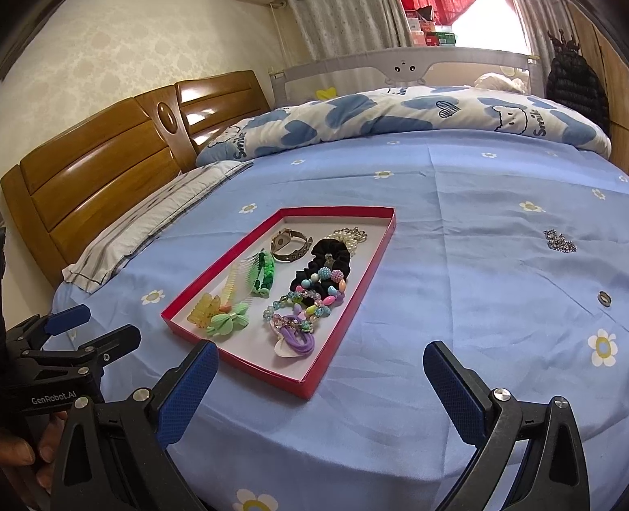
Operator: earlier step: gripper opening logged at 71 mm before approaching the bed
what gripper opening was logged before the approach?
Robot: 71 mm
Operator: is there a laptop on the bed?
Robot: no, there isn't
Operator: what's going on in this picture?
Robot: two black grippers with blue pads are in front of a bed with a blue floral sheet, where a red-rimmed box holds a watch, hair ties and beaded jewelry while a few small shiny pieces lie on the sheet.
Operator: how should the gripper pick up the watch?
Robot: grip it gently by the band and avoid squeezing the watch face.
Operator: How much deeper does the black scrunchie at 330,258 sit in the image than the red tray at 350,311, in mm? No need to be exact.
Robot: Compared with the red tray at 350,311, the black scrunchie at 330,258 is farther from the lens by 84mm.
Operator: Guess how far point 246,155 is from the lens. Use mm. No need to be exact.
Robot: Along the camera's viewing axis, point 246,155 is 1001mm out.
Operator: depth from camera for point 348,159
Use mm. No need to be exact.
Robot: Point 348,159 lies at roughly 691mm from the camera.
